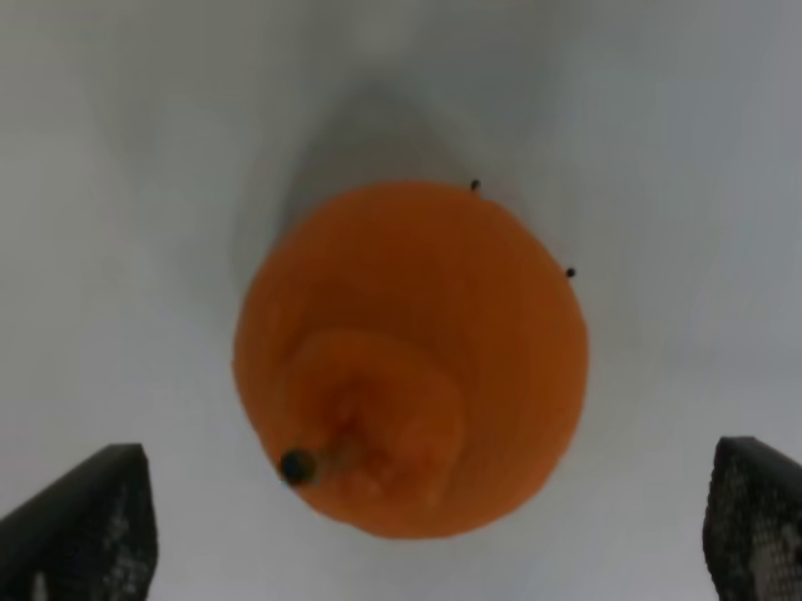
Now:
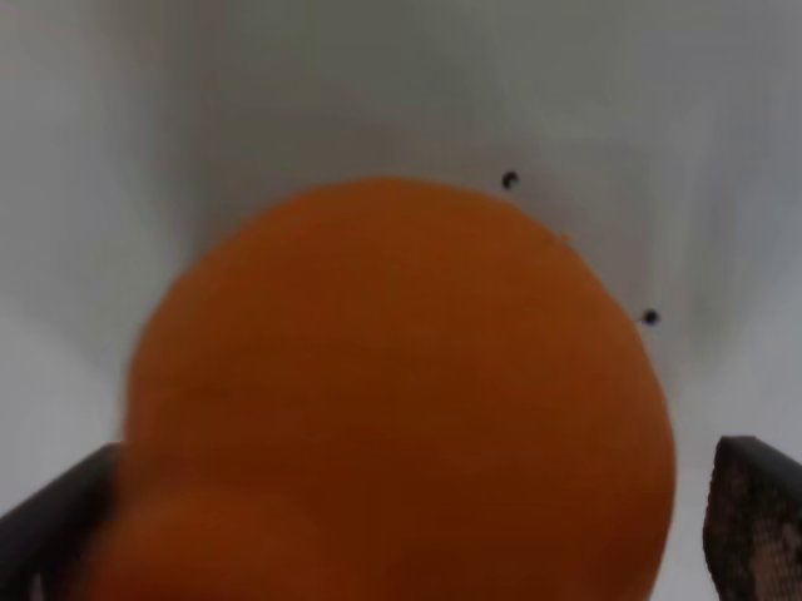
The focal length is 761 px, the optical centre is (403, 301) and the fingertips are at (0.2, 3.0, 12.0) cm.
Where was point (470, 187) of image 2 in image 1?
[449, 182]
